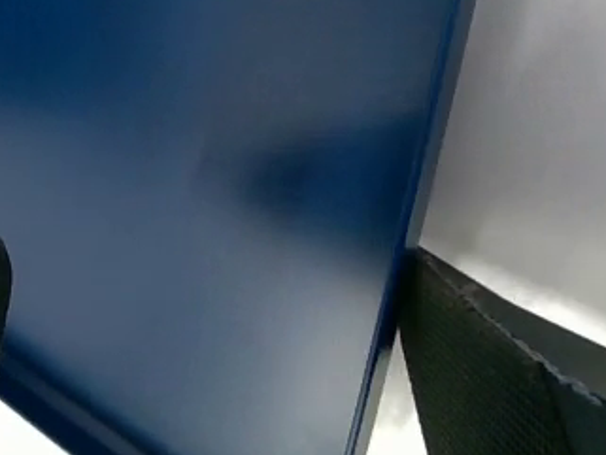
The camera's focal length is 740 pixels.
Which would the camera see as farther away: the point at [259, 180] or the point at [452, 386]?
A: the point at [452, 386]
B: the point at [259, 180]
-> B
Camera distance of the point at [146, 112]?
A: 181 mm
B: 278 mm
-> A
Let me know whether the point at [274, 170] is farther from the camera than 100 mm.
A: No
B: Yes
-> B
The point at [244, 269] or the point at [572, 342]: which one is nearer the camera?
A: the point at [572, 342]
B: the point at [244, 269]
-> A
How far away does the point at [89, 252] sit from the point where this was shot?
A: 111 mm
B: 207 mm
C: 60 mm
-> B
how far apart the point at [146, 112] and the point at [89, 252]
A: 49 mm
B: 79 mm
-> A
